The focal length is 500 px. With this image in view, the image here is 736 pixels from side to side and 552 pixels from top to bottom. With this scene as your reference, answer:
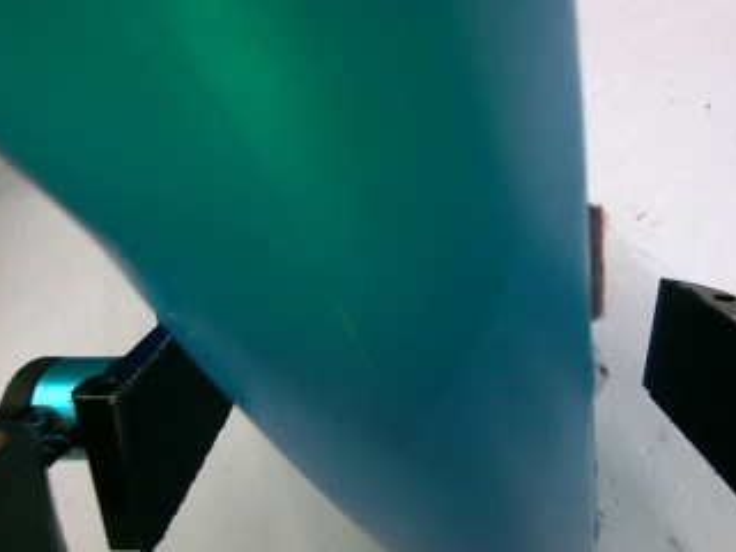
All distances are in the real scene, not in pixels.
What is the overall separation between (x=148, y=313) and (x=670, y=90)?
26.4cm

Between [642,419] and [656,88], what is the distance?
0.17 metres

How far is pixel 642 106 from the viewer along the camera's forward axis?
222 millimetres

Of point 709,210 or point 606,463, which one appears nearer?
point 606,463

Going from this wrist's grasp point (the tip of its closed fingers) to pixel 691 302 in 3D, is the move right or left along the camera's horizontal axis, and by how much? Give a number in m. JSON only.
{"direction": "right", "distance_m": 0.043}

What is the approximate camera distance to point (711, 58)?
0.23 metres

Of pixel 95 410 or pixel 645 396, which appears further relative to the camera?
pixel 645 396

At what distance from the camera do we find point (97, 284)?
268 millimetres

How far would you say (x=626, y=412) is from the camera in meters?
0.14

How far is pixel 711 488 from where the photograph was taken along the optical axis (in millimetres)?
123

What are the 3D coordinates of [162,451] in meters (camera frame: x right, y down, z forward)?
(-0.030, 0.026, 0.073)

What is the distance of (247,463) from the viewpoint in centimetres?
17.1

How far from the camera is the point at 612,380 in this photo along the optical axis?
5.86 inches

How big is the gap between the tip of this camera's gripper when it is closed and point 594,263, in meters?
0.10

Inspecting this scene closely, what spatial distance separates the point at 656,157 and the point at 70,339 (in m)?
0.28

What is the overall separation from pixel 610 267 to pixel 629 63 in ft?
0.44

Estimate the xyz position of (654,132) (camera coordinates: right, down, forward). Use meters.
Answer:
(0.124, -0.062, 0.210)

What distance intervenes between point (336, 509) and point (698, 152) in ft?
0.63

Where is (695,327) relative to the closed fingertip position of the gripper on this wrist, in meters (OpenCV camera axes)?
(0.043, 0.003, -0.029)

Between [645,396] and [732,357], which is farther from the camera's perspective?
[645,396]

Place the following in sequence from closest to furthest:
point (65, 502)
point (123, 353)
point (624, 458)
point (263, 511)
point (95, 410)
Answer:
1. point (95, 410)
2. point (624, 458)
3. point (263, 511)
4. point (65, 502)
5. point (123, 353)

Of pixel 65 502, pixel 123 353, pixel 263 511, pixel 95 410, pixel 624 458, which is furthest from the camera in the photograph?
pixel 123 353

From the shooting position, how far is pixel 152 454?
0.07 meters

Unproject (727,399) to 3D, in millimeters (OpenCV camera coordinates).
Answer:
(57, 19, 76)

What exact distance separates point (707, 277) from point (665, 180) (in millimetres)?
49

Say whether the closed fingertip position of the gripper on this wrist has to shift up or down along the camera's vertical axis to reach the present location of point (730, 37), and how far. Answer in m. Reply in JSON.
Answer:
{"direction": "up", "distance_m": 0.122}

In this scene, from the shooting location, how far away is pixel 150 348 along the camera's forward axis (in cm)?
7.5
